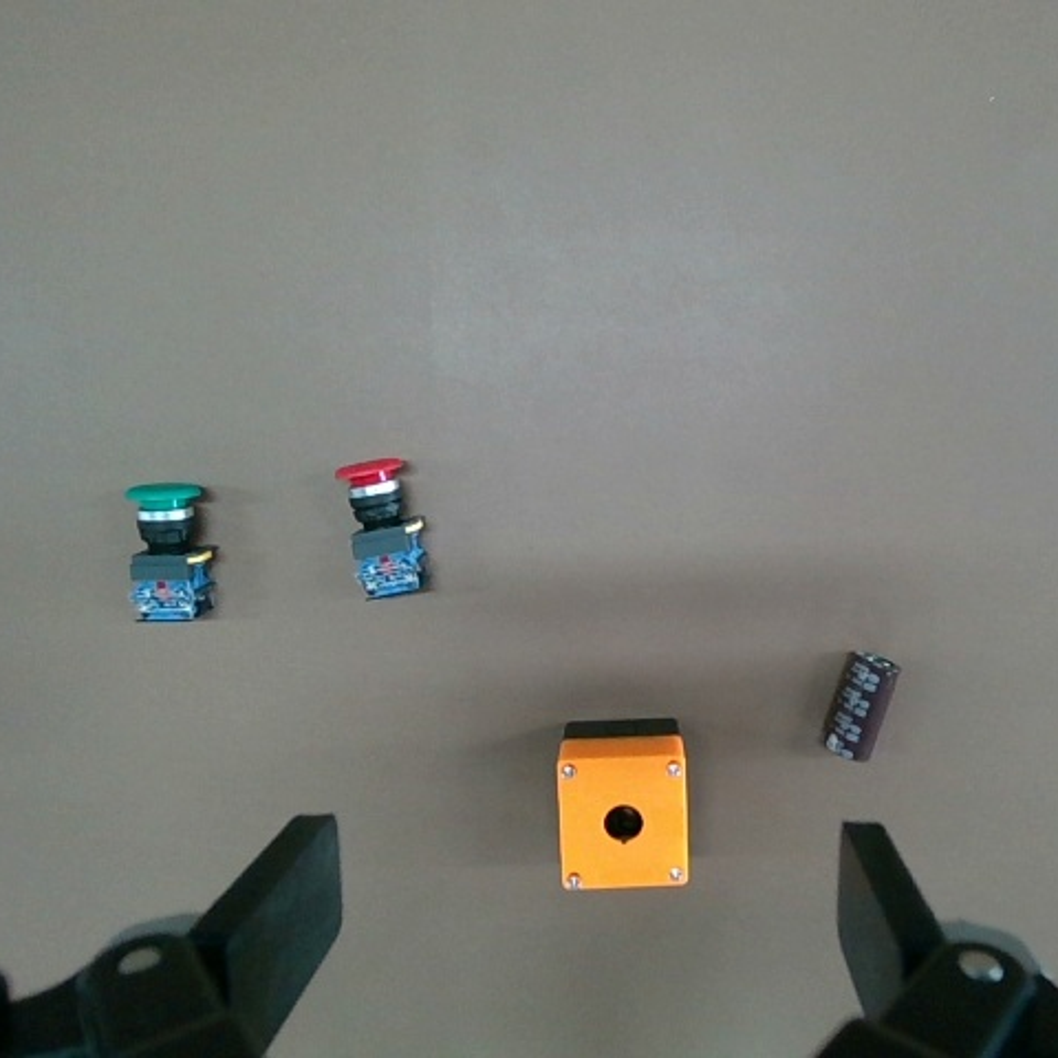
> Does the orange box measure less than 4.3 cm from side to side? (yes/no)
No.
